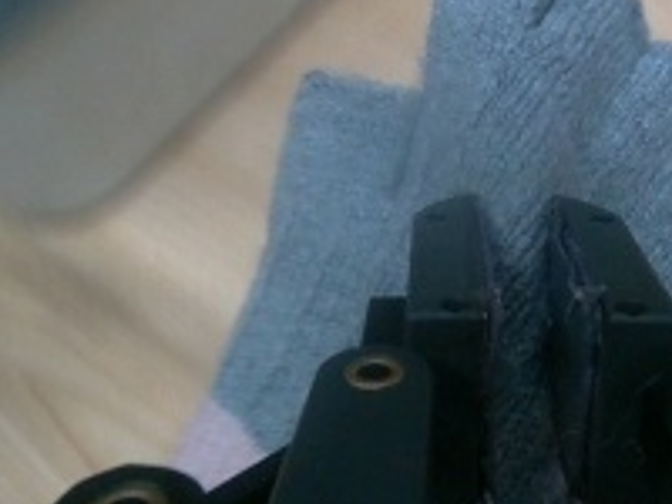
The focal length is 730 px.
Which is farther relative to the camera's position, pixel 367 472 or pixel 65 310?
pixel 65 310

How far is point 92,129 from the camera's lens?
0.681 ft

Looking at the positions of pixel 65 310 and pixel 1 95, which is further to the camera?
pixel 65 310

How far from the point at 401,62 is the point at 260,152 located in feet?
0.189

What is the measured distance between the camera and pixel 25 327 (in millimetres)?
223

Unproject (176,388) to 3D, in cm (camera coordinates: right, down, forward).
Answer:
(-4.2, 3.7, 20.7)

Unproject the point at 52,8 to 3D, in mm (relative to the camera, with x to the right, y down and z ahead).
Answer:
(-63, -55, 173)

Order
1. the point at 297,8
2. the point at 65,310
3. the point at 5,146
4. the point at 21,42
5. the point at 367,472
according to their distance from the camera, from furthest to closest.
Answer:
the point at 297,8
the point at 65,310
the point at 5,146
the point at 21,42
the point at 367,472

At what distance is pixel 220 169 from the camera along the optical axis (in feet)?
0.780

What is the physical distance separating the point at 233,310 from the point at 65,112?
0.224 feet

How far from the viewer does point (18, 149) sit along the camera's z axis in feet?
0.649

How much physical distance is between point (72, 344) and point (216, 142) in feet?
0.246

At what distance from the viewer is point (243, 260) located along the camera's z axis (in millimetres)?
222

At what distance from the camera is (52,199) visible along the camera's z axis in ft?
0.716

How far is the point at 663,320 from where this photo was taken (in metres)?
0.070

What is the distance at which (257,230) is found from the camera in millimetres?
225

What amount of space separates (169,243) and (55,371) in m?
0.047

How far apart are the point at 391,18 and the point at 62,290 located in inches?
5.51

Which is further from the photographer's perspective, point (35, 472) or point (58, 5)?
point (35, 472)

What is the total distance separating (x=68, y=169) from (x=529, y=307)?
157 millimetres

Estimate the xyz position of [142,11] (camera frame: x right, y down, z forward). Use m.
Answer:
(-0.049, -0.062, 0.195)

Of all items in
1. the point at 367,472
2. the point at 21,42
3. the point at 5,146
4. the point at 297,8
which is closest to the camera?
the point at 367,472

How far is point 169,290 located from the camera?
0.725ft
